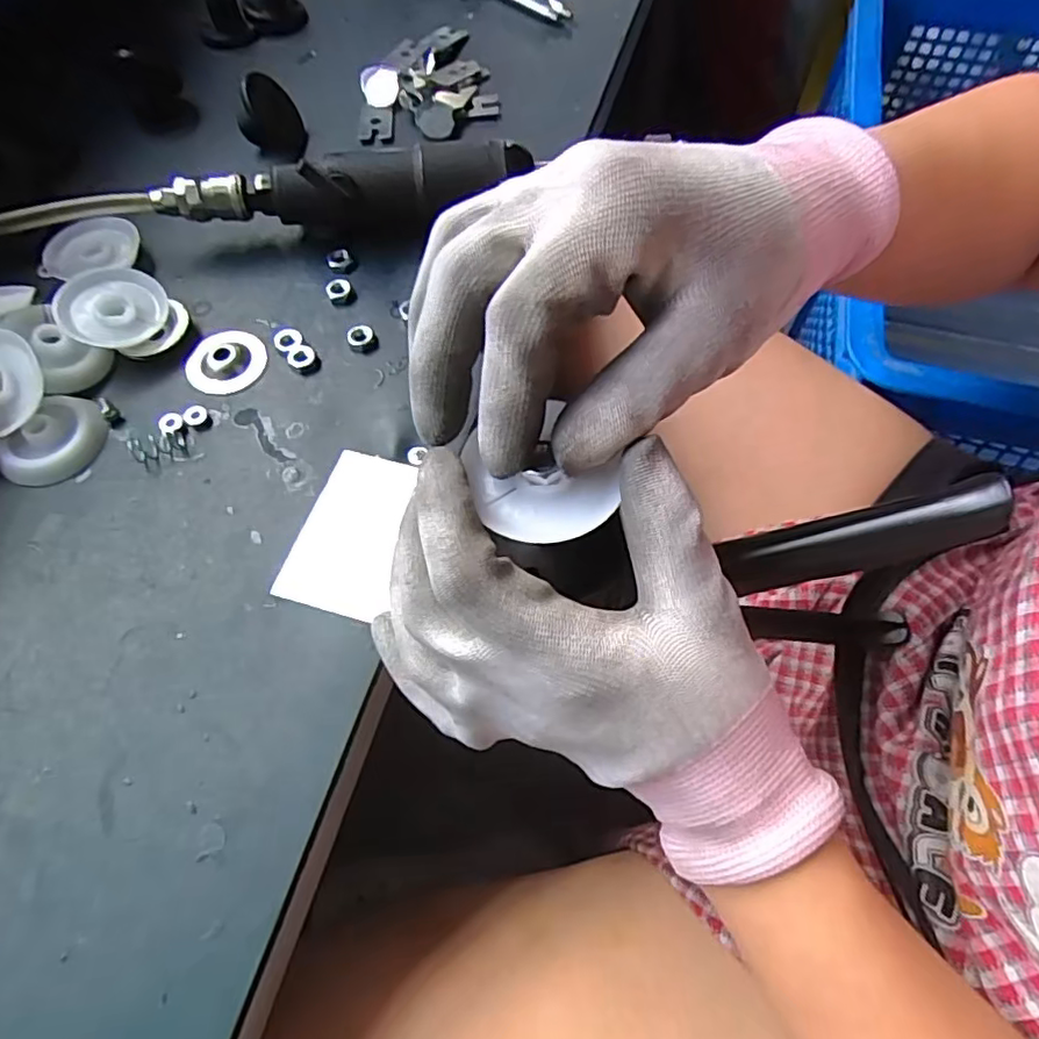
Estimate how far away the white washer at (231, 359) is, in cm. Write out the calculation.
Endpoints: (185, 363), (268, 363)
Physical size ≈ 4.2 cm
Apparent size = 268 − 185 = 83 px
Focal length ≈ 660 px
Distance = focal length × physical size / apparent size = 660 × 4.2 / 83 = 33.4 cm
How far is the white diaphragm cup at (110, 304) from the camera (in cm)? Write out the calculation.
Endpoints: (51, 310), (168, 310)
Physical size ≈ 6.0 cm
Apparent size = 168 − 51 = 117 px
Distance = focal length × physical size / apparent size = 660 × 6.0 / 117 = 33.8 cm
